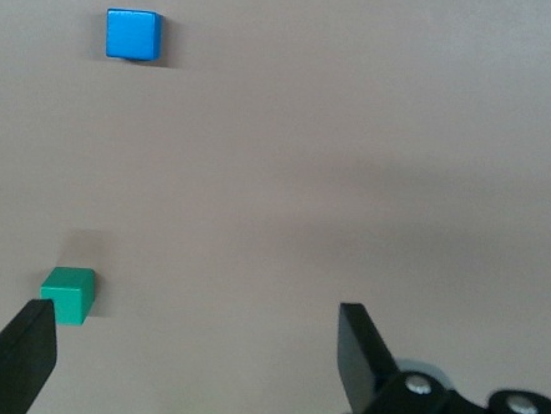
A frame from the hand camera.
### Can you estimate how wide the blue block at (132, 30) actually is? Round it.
It's about 6 centimetres across.

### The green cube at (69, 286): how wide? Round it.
About 6 centimetres.

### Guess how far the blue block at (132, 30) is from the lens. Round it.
50 centimetres from the camera.

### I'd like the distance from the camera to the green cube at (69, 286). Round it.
Maybe 56 centimetres.

